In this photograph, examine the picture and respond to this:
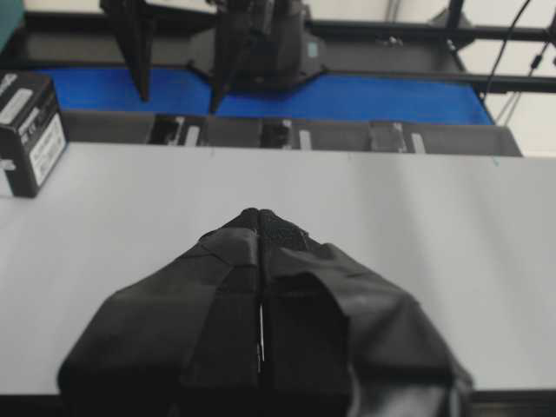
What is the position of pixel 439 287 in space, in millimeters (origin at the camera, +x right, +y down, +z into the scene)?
(98, 48, 317)

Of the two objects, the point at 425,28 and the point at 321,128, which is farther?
the point at 425,28

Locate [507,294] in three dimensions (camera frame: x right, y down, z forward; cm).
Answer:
(13.7, 5.1, 31.6)

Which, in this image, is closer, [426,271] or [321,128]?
[426,271]

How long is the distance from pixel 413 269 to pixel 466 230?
5.5 centimetres

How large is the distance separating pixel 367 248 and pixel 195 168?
5.27 inches

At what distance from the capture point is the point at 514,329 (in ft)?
0.973

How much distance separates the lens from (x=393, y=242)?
1.128 ft

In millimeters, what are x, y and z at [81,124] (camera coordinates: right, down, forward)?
(-198, -85, 586)

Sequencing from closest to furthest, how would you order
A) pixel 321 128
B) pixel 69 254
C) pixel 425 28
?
1. pixel 69 254
2. pixel 321 128
3. pixel 425 28

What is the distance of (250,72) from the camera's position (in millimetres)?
750

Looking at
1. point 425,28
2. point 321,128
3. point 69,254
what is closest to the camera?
point 69,254

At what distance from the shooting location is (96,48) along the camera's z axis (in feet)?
2.645

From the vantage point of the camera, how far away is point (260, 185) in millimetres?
380

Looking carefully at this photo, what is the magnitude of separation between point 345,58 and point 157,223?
58.8cm

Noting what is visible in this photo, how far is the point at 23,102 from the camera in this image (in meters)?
0.335

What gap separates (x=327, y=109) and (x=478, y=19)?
111.2cm

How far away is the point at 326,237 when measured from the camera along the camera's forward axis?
345 mm

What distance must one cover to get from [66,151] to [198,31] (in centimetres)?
53.0

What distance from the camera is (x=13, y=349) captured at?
0.274 meters

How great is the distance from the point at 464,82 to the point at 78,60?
558mm

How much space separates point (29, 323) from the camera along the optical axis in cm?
28.6
